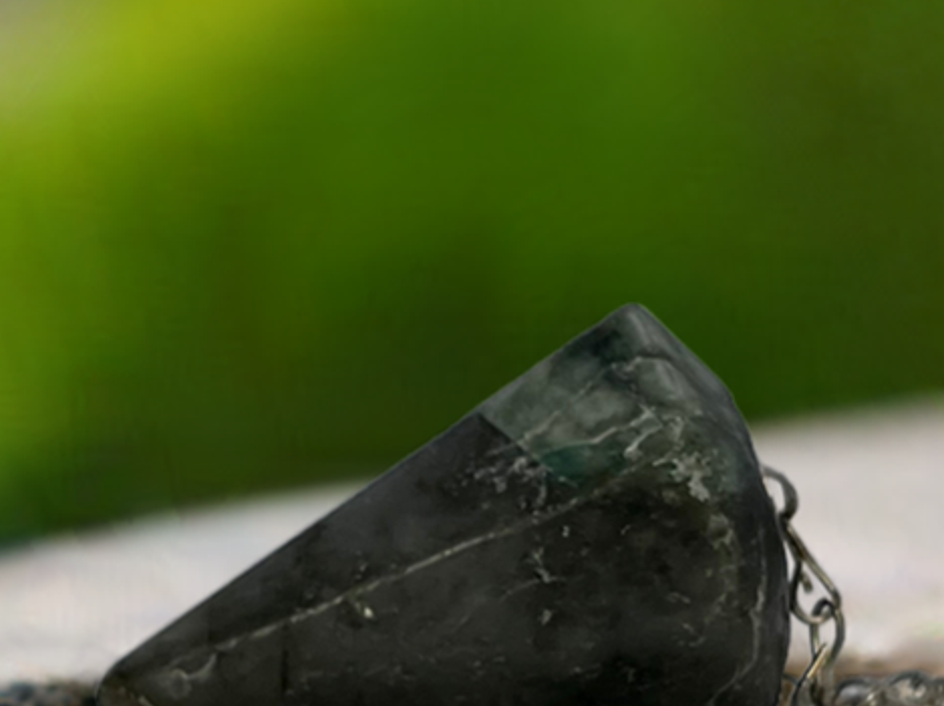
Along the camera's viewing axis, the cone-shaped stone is 0.143 m out.
